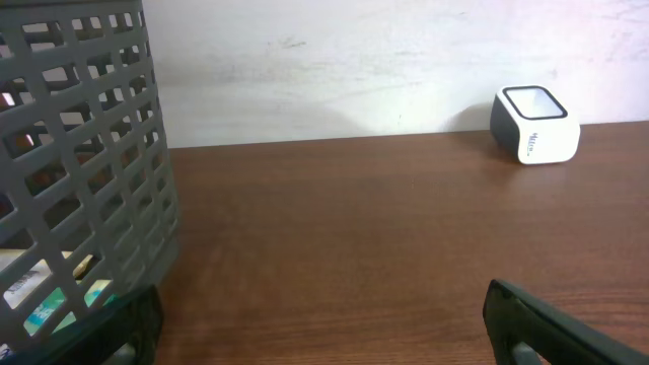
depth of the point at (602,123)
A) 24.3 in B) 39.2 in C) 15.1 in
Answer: A
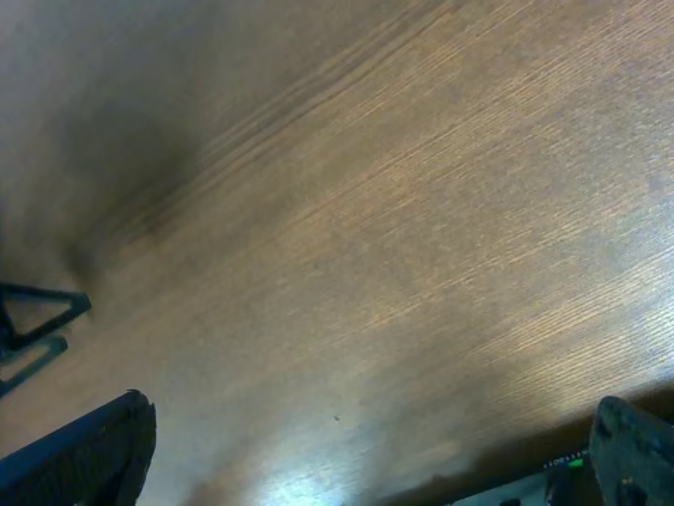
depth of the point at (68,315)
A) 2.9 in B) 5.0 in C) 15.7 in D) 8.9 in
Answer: C
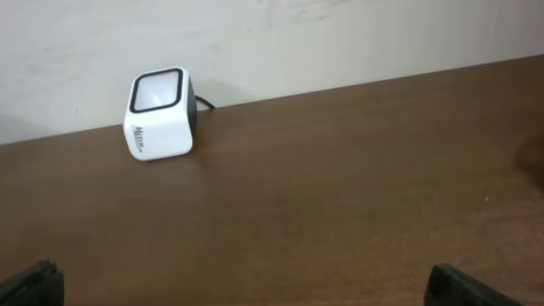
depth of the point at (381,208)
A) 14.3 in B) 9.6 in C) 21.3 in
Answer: A
